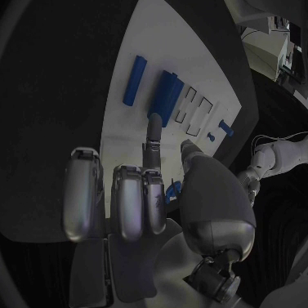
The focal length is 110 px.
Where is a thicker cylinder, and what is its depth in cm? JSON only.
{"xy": [167, 92], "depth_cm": 13.2}
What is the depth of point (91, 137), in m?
0.140
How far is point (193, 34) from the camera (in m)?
0.127
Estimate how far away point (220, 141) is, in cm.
36.9
